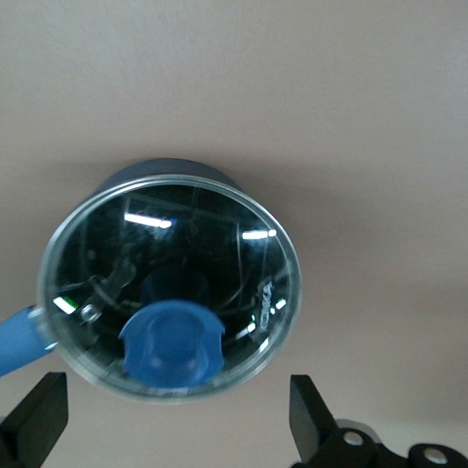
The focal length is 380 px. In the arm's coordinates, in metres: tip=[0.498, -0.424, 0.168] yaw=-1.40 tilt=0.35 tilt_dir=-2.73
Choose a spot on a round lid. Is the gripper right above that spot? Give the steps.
Round lid: at (182, 246)
Spot straight below the gripper: (177, 314)
Gap right in the picture ≈ 0.006 m
Gap up in the picture ≈ 0.008 m
Picture right, in the arm's axes = (cos(yaw), sin(yaw)) = (cos(-1.40), sin(-1.40)) = (0.170, -0.985)
Picture up, in the arm's axes = (-sin(yaw), cos(yaw)) = (0.985, 0.170)
Move = gap right * picture right + gap up * picture up = 0.006 * (0.170, -0.985) + 0.008 * (0.985, 0.170) = (0.009, -0.005) m
Target = tip + move = (0.498, -0.424) + (0.009, -0.005) = (0.507, -0.429) m
Length of the move = sqrt(0.009^2 + (-0.005)^2) = 0.010 m
Lined up (within 0.02 m)? 0.010 < 0.02, so yes
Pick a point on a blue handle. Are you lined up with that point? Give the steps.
Blue handle: at (9, 346)
Spot straight below the gripper: (177, 314)
Gap right in the picture ≈ -0.117 m
Gap up in the picture ≈ -0.049 m
Picture right, in the arm's axes = (cos(yaw), sin(yaw)) = (cos(-1.40), sin(-1.40)) = (0.170, -0.985)
Picture up, in the arm's axes = (-sin(yaw), cos(yaw)) = (0.985, 0.170)
Move = gap right * picture right + gap up * picture up = -0.117 * (0.170, -0.985) + (-0.049) * (0.985, 0.170) = (-0.068, 0.107) m
Target = tip + move = (0.498, -0.424) + (-0.068, 0.107) = (0.430, -0.317) m
Length of the move = sqrt((-0.068)^2 + 0.107^2) = 0.127 m
Lined up (within 0.02 m)? 0.127 >= 0.02, so no
